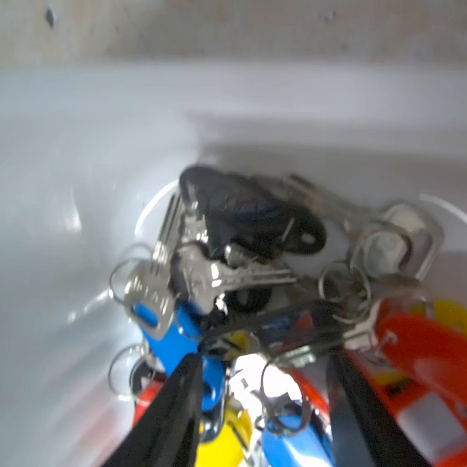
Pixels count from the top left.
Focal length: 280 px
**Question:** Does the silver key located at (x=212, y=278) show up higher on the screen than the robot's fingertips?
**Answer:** Yes.

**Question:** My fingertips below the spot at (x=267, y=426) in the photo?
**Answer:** No.

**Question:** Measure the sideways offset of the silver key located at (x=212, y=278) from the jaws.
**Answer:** Left by 1.5 cm.

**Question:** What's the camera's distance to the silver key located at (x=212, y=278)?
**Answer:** 9.9 cm.

